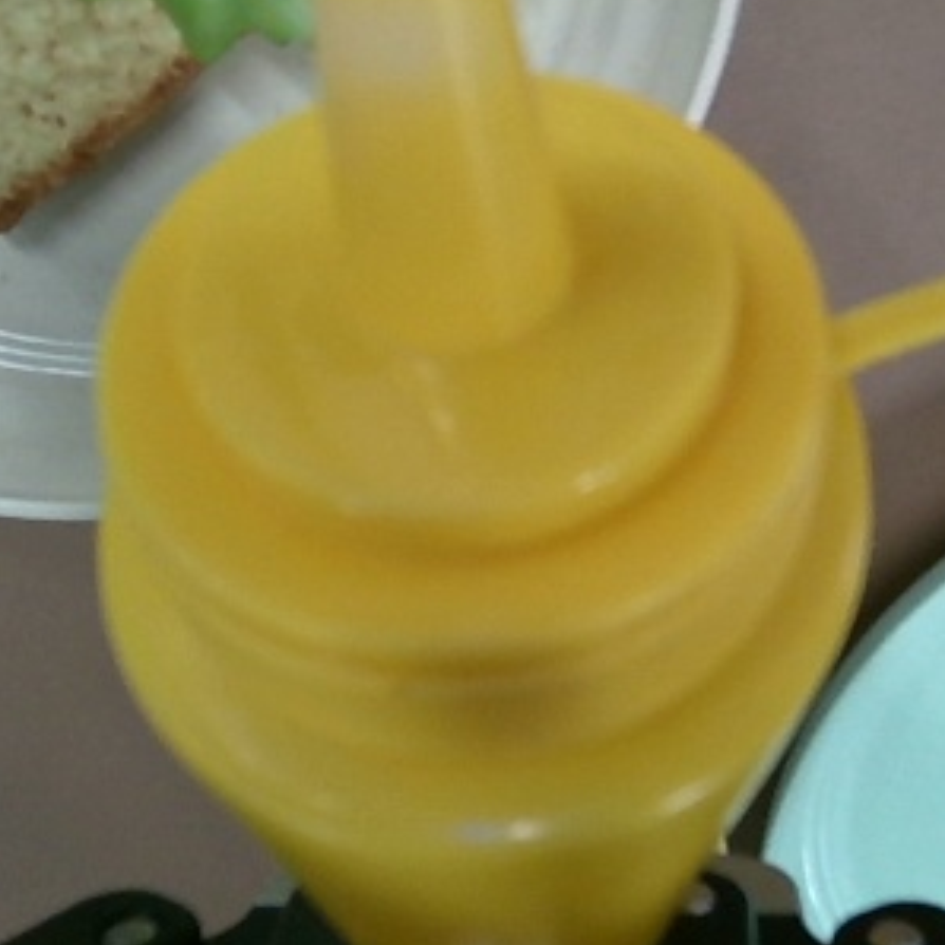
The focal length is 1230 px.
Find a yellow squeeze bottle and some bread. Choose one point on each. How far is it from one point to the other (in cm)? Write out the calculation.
Yellow squeeze bottle: at (486, 512), depth ≈ 6.8 cm
Bread: at (7, 77), depth ≈ 17.6 cm
Difference across the image ≈ 9.6 cm
Depth difference = 17.6 − 6.8 = 10.8 cm
Straight-line distance = √(difference across the image² + depth difference²) = √(9.6² + 10.8²) = 14.4 cm
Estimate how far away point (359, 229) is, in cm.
6.7
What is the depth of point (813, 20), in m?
0.219
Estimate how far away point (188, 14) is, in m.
0.167
